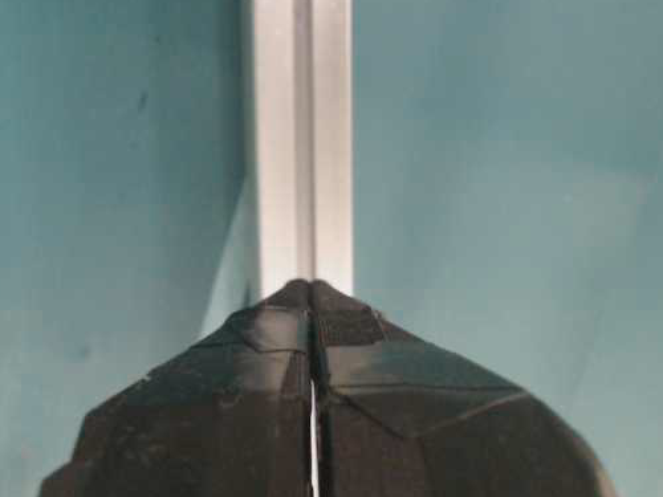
Judging by eye, the surface at <542, 354> is 35.2 centimetres from the camera.
The surface at <419, 289> is at a depth of 34.3 centimetres.
The camera sees the surface at <126, 35> at a depth of 31.0 centimetres.
The surface at <32, 1> is at a depth of 30.3 centimetres.
The z-distance from the camera to the surface at <484, 191> is 34.0 centimetres.
The camera sees the surface at <569, 218> at a depth of 34.7 centimetres.
The depth of the surface at <69, 358> is 32.4 centimetres.
